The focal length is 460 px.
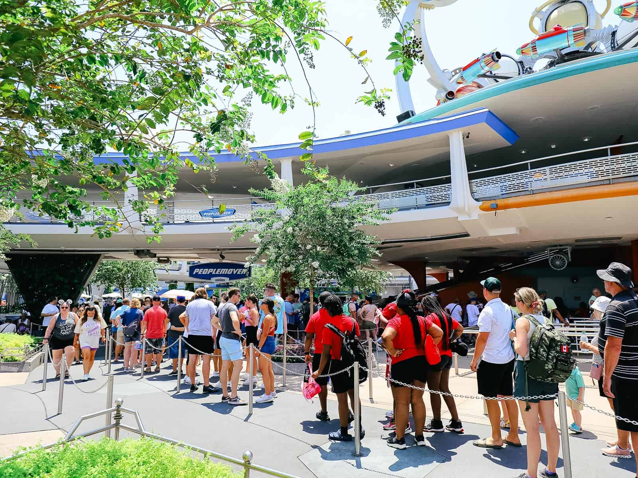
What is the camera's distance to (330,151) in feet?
60.7

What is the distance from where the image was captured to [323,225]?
12531 mm

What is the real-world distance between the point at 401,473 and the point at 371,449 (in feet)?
2.46

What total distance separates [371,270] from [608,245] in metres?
19.6

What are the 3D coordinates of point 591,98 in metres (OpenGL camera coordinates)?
(9.46, 4.88, -15.73)

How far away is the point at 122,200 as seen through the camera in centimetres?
2327

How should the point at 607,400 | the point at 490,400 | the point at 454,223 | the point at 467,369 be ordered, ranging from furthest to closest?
the point at 454,223, the point at 467,369, the point at 607,400, the point at 490,400

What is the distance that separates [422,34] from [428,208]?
8.92 metres

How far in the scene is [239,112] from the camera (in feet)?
16.4

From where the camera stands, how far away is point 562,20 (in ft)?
63.8

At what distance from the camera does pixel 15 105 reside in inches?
183

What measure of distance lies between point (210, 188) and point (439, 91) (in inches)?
553

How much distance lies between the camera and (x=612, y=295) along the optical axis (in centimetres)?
430

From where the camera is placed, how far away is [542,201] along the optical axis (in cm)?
1404

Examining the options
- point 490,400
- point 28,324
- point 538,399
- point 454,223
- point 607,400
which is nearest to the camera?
point 538,399

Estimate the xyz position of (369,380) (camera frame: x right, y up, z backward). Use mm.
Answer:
(844, -2349, -7572)

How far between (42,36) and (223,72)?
1.87 meters

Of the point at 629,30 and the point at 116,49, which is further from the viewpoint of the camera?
the point at 629,30

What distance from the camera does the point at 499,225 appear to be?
52.4 ft

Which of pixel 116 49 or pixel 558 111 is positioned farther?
pixel 558 111

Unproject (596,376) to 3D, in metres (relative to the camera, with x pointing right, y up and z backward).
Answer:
(3.29, -1.62, -5.36)

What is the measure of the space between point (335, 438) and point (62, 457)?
3382mm

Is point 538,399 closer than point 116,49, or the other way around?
point 538,399
